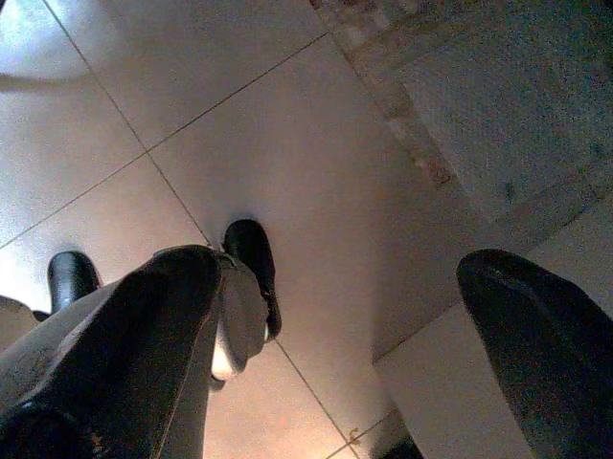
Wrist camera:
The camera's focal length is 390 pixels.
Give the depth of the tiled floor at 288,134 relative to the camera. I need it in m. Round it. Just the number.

0.59

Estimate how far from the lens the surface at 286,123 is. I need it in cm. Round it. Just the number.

59

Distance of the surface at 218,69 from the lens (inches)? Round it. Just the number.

23

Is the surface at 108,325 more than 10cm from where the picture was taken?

No

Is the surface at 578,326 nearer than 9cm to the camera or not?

Yes

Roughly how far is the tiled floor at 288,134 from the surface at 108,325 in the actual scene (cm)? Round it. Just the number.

55

